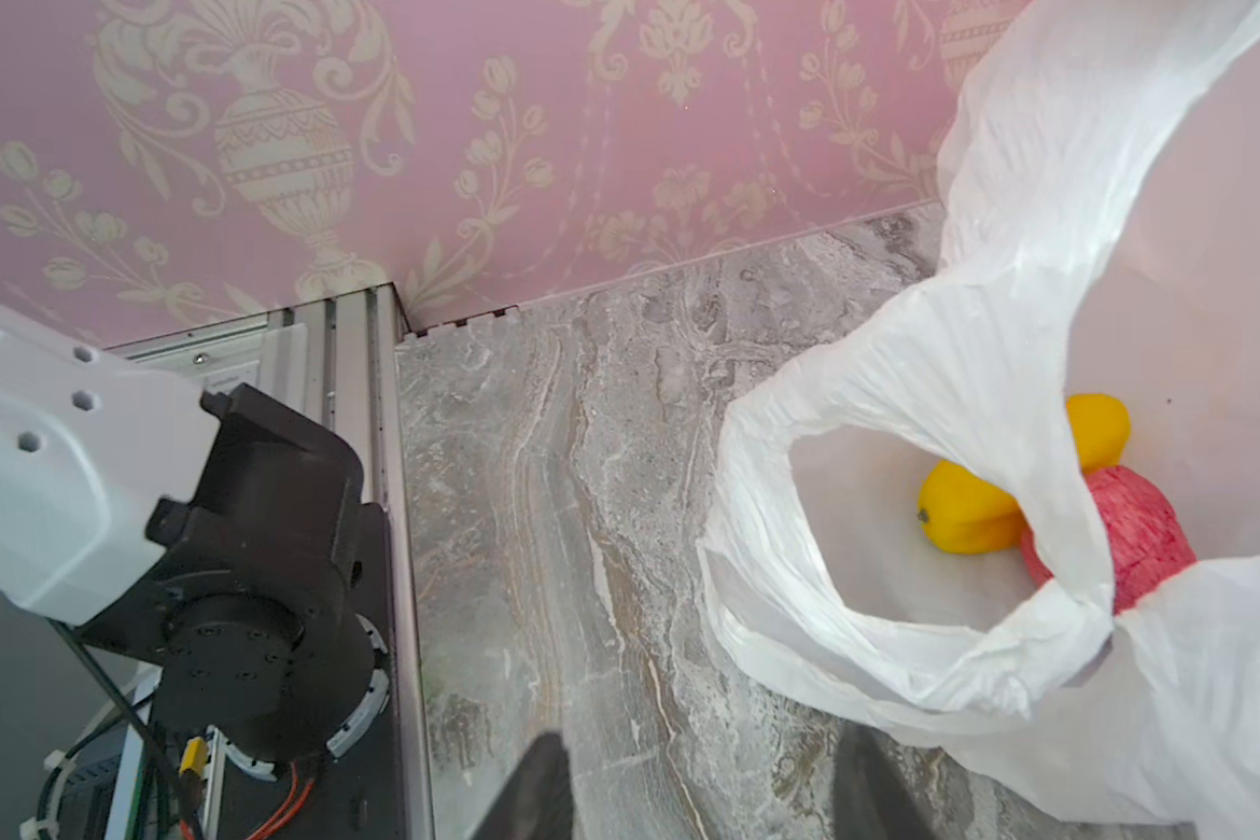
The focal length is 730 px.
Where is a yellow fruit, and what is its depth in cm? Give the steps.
Position in the image: (967, 512)
Edge pixels: (921, 491), (1016, 544)
Span in pixels = √((1016 − 921)² + (544 − 491)²) = 109 px
Actual span ≈ 5.5 cm
Distance = focal length × actual span / span in pixels = 730 × 5.5 / 109 = 36.8 cm
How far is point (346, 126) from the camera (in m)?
0.49
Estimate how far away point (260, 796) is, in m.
0.30
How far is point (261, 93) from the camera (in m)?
0.46
